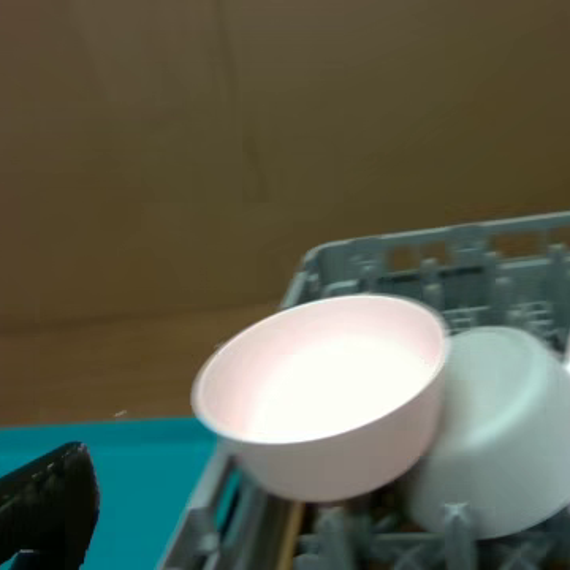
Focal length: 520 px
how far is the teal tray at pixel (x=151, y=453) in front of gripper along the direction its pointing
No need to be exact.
Approx. 243 millimetres.
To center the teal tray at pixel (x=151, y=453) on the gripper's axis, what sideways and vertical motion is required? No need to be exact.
Left by 152 millimetres, then down by 223 millimetres.
